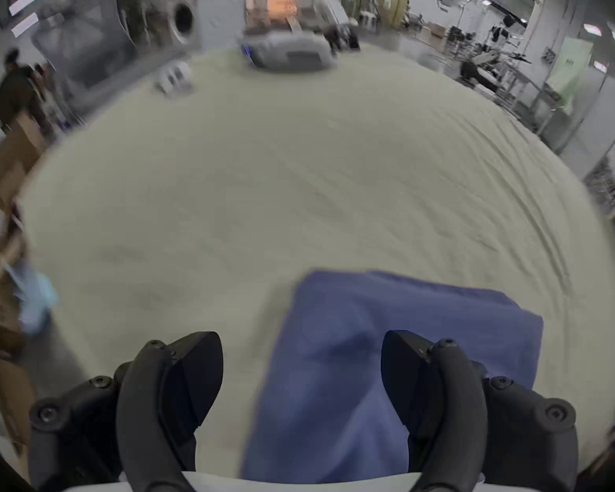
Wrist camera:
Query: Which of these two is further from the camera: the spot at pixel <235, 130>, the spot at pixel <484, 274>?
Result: The spot at pixel <235, 130>
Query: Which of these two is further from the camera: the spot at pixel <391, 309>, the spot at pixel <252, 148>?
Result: The spot at pixel <252, 148>
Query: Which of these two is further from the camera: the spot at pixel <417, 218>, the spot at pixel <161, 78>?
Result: The spot at pixel <161, 78>
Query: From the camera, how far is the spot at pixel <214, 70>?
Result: 377 millimetres
